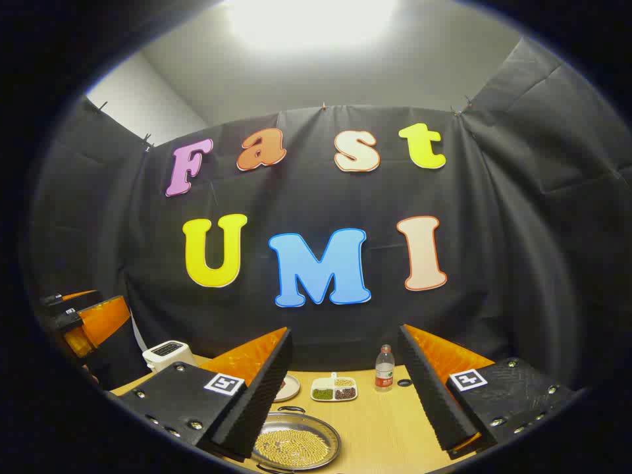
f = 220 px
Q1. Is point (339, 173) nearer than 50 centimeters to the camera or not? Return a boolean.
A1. false

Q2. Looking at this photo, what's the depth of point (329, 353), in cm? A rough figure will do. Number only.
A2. 70

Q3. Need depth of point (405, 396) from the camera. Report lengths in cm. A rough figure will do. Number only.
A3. 44

